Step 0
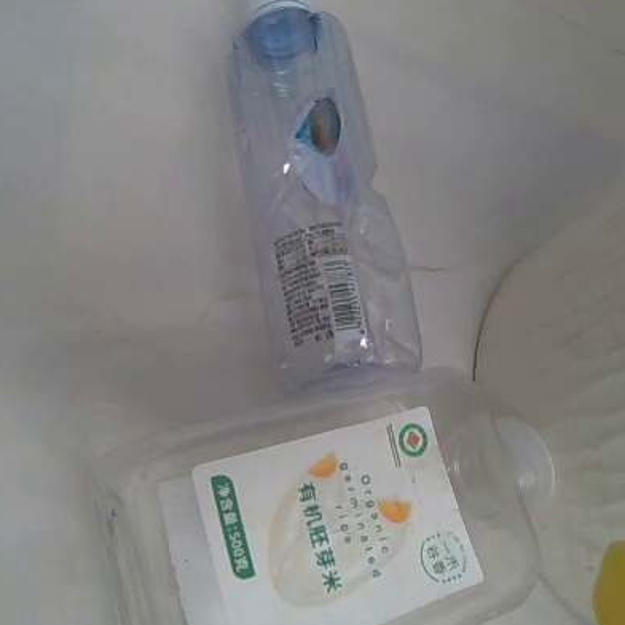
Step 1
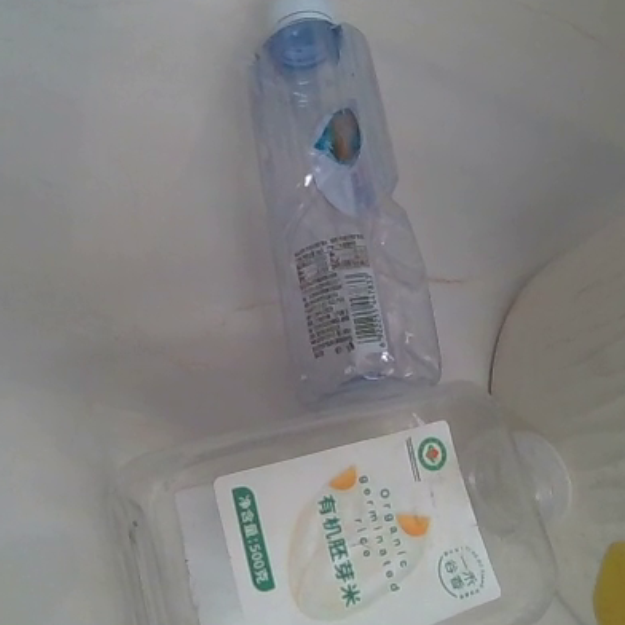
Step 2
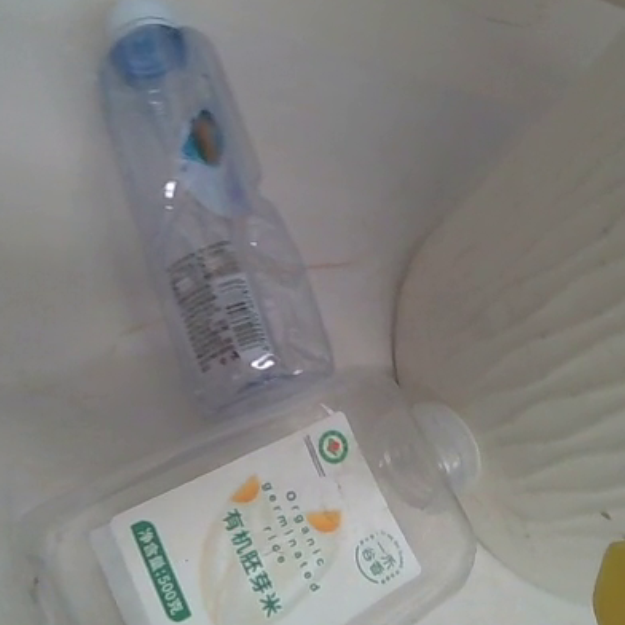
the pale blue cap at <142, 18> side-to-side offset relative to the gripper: left by 5.8 centimeters
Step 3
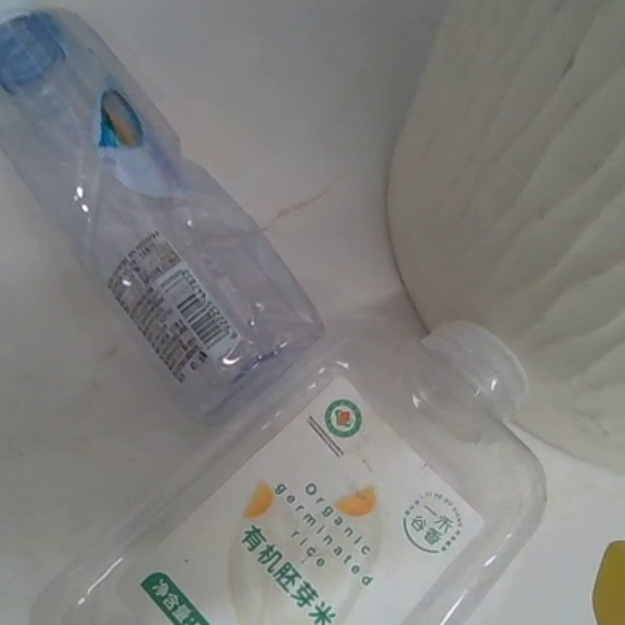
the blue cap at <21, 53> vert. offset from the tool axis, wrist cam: up by 6.8 centimeters
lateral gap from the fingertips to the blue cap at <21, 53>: left by 9.7 centimeters
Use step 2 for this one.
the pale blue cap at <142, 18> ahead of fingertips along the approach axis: 22.8 centimeters
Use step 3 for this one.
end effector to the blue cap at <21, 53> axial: 18.8 centimeters
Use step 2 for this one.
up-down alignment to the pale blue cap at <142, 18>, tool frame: up by 8.1 centimeters
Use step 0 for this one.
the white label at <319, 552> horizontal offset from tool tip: right by 1.2 centimeters
